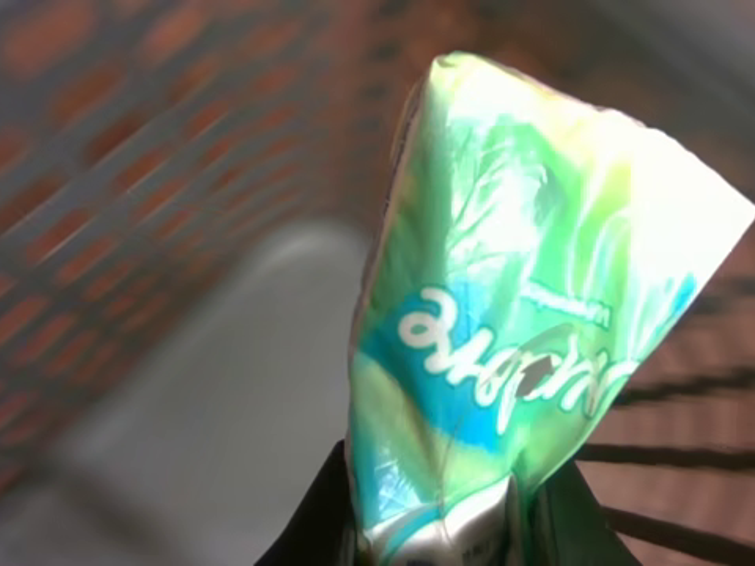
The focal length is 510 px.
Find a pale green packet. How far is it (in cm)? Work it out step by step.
Location: (563, 225)
Edges: (356, 510), (612, 110)
Apparent span = √((612 - 356)² + (510 - 110)²) = 475 px
Actual span ≈ 6.2 cm
Distance from the camera = focal length × actual span / apparent span = 510 × 6.2 / 475 = 6.7 cm
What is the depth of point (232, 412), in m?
0.31
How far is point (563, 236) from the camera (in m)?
0.07
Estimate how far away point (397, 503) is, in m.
0.07
